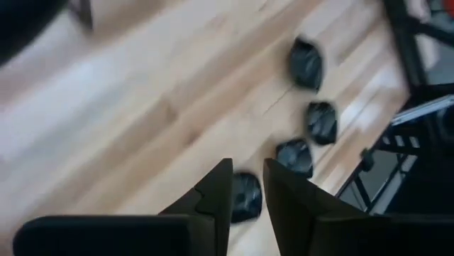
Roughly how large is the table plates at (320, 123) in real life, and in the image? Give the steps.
Real size ≈ 8.4 cm
Opposite edges: (319, 102), (322, 145)
Apparent size = √((322 − 319)² + (145 − 102)²) = 43 px
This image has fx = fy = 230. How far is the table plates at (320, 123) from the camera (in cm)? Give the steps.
Depth = focal length × real size ÷ apparent size = 230 × 8.4 ÷ 43 = 44.9 cm
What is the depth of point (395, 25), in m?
0.546
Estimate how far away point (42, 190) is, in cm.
26.6
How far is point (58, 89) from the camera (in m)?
0.267
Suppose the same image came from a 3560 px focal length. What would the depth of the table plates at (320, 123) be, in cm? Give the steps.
Depth = focal length × real size ÷ apparent size = 3560 × 8.4 ÷ 43 = 695.4 cm
